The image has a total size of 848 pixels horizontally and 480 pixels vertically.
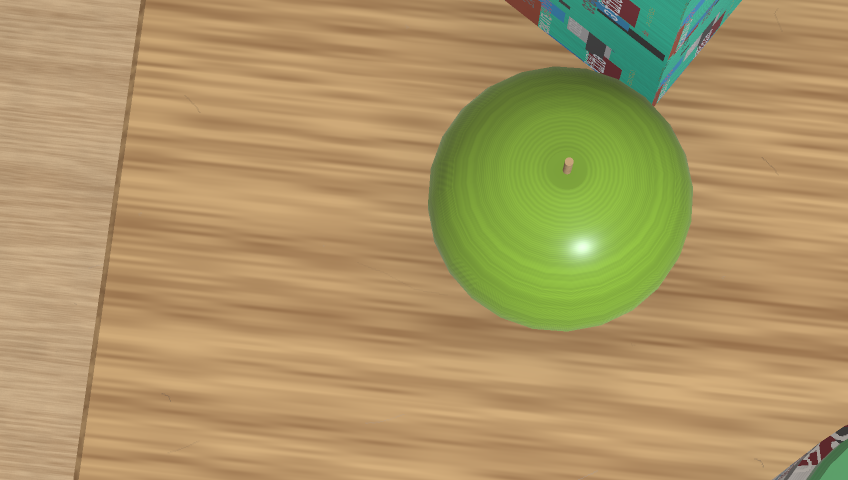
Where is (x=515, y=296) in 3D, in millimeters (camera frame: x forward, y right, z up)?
(712, 27, -17)

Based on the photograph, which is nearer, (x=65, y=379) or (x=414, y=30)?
(x=414, y=30)

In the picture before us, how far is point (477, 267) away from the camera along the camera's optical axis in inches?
28.05

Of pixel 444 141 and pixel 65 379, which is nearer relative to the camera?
pixel 444 141

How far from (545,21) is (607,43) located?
3.3 centimetres

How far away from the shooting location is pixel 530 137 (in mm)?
703

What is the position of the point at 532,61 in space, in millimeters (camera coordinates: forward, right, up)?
(782, 35, 58)

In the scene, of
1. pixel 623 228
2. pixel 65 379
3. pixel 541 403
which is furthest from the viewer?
pixel 65 379

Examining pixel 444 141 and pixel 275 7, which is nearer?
pixel 444 141

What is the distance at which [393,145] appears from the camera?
776 mm

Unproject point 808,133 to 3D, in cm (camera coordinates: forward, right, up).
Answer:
(77.7, 12.3, 3.4)

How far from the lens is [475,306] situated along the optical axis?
76.6 cm

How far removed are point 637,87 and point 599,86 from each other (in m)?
0.05

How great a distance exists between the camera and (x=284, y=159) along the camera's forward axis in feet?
2.54

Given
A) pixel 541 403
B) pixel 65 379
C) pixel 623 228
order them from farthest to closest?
pixel 65 379 > pixel 541 403 > pixel 623 228

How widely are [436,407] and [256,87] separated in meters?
0.12

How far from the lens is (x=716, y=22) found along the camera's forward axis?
2.508 ft

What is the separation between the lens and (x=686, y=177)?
2.364ft

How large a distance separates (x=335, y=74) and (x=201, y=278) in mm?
79

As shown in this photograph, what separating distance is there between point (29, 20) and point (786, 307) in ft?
3.08

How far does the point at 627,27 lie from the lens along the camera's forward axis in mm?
719

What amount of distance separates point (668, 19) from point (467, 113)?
0.234 ft

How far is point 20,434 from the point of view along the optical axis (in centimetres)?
155.0
